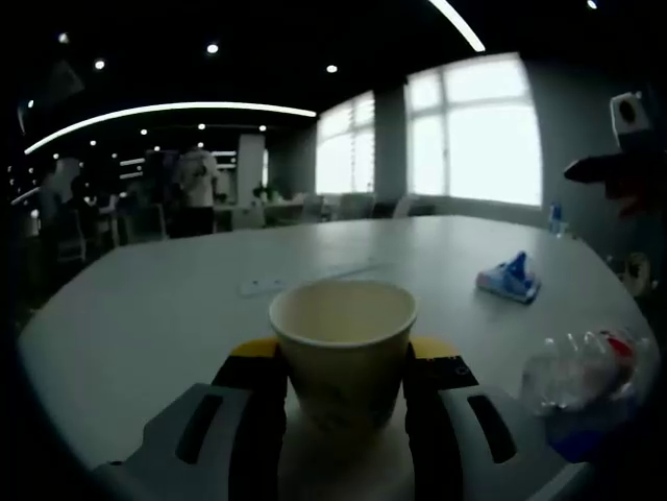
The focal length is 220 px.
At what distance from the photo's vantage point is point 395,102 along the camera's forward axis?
2663 mm

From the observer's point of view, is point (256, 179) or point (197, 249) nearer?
point (197, 249)

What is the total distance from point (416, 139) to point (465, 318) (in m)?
2.890

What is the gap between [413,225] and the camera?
100.5 cm

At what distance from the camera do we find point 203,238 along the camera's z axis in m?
0.681

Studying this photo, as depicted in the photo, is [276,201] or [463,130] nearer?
[463,130]

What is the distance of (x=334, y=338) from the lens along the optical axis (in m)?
0.120

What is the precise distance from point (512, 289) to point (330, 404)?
306mm

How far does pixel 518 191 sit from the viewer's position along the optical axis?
1654mm

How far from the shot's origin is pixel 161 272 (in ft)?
1.084

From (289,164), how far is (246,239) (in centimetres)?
541.5

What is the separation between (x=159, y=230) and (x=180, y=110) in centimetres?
328.2

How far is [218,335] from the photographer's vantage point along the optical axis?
18.6cm

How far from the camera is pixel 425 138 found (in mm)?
2451

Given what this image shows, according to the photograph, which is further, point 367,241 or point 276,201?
point 276,201

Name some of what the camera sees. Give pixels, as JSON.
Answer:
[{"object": "flat white strip", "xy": [313, 277]}, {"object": "white table", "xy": [156, 312]}, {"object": "small bottle", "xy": [556, 217]}, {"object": "packet", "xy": [584, 377]}, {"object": "cream paper cup", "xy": [344, 339]}]

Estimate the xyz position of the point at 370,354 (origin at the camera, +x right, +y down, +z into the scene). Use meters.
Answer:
(0.010, 0.040, 0.074)

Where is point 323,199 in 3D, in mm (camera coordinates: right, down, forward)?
(-244, -570, 2768)
